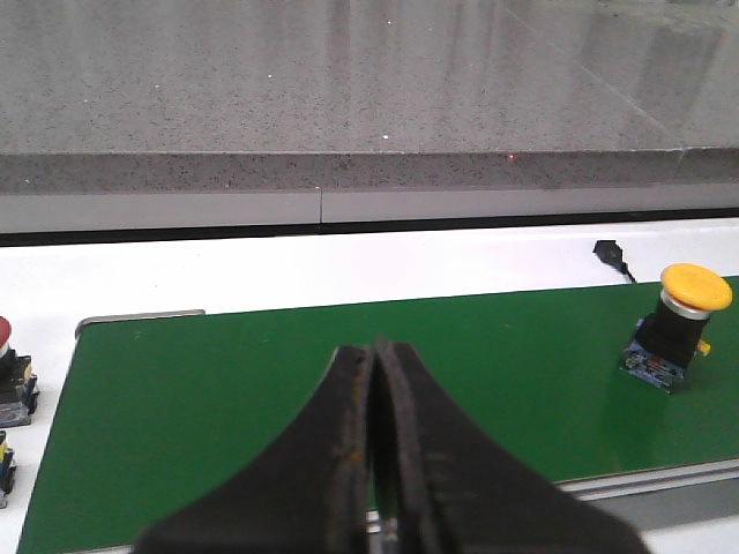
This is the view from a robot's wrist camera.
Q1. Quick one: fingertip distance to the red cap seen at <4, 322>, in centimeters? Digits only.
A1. 33.4

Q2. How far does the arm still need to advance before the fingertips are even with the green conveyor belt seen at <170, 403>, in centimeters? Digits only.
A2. 18.2

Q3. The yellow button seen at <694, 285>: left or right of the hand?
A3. right

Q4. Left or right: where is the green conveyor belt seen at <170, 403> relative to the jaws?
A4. left

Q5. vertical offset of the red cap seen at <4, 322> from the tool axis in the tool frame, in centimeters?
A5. down by 9.4

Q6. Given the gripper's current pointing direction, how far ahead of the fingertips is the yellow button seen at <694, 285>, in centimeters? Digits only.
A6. 21.3

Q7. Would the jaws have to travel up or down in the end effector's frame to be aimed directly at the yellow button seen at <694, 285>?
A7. down

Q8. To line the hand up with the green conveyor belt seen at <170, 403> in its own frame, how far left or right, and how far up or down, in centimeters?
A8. left by 11.2 / down by 12.4

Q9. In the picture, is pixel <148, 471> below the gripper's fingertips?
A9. yes

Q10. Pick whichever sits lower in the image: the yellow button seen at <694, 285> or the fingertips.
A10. the fingertips

